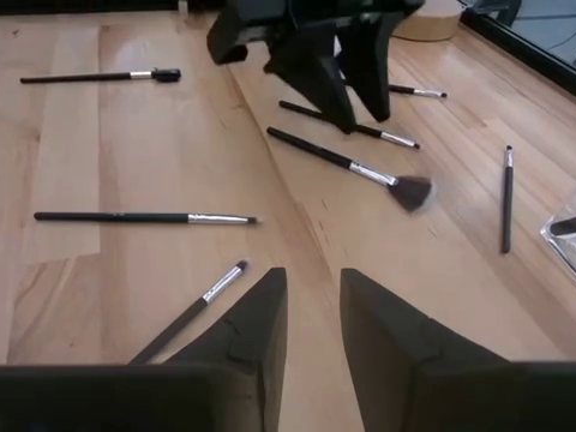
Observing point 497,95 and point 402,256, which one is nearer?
point 402,256

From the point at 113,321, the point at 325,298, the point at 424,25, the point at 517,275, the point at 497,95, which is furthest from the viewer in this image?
the point at 424,25

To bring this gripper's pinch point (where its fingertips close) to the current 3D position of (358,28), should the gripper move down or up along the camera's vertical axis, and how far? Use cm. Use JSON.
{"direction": "up", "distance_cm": 16.1}

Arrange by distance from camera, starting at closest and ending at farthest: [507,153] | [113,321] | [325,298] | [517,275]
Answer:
[113,321], [325,298], [517,275], [507,153]

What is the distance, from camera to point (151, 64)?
16.78 inches

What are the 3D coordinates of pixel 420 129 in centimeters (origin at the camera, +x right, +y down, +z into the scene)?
(13.0, -8.6, 38.5)

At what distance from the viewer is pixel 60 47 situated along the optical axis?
43.3 cm

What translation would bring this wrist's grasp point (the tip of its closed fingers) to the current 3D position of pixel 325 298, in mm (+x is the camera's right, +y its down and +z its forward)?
(15, 32, 132)

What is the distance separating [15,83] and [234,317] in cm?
42.4

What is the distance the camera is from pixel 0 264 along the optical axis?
235mm

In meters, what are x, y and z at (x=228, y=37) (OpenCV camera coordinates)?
(-0.037, -0.110, 0.239)

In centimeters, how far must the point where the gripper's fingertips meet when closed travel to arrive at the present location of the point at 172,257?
16.5

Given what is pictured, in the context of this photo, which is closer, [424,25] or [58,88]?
[58,88]

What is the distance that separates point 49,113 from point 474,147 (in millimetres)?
396

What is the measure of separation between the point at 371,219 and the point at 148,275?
162 millimetres

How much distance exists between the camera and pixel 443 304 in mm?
247

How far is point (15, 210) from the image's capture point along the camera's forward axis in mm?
265

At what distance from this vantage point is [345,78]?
0.318 m

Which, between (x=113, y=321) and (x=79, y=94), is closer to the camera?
(x=113, y=321)

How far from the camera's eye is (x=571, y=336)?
9.43 inches

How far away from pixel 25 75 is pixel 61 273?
0.872ft

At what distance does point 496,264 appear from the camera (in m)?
0.274

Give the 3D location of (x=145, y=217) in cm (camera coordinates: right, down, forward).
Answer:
(-9.9, 0.1, 26.9)

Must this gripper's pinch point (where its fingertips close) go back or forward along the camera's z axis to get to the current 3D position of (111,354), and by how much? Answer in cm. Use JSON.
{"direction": "forward", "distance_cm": 9.5}

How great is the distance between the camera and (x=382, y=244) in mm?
277

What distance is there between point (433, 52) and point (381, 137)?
0.238 metres

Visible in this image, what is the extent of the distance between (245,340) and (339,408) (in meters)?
0.157
